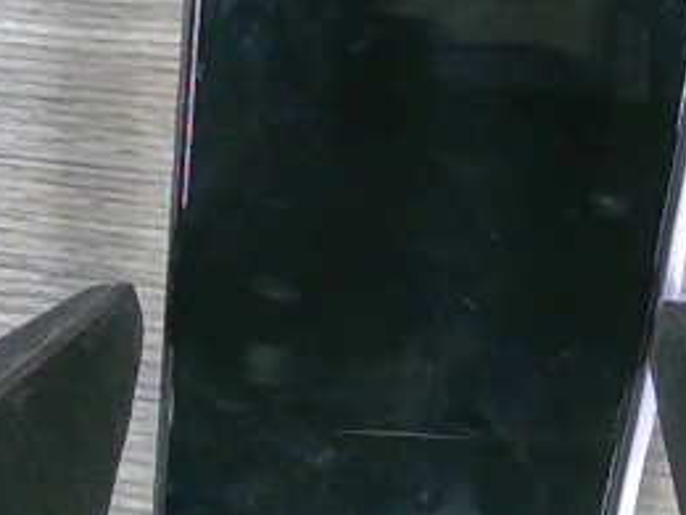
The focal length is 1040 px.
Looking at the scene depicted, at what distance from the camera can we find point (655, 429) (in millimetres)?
167

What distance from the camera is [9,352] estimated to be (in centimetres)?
12.0

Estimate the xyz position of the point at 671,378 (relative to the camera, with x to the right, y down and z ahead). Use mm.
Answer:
(45, 17, 141)

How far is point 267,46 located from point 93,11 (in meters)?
0.04

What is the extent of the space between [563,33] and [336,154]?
0.118 ft

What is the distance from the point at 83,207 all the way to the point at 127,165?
0.44 inches

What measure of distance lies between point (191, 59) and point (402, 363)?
0.05 m

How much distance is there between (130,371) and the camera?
0.509ft

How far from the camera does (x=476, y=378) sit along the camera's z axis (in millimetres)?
155

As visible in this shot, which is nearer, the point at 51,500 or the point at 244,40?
the point at 51,500

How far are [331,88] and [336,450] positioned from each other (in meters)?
0.06

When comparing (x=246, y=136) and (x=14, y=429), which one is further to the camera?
(x=246, y=136)

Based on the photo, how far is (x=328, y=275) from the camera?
15.4cm

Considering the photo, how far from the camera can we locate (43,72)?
0.17 metres

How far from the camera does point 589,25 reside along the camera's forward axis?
137 millimetres

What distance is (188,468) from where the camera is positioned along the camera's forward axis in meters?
0.17

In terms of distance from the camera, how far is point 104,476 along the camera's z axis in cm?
14.2

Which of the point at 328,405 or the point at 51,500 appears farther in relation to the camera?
the point at 328,405

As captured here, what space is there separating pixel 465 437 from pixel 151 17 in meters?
0.08

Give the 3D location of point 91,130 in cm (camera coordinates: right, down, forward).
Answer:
(-4.2, -2.1, 17.4)

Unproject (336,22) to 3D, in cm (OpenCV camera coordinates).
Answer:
(-0.1, -3.3, 14.2)
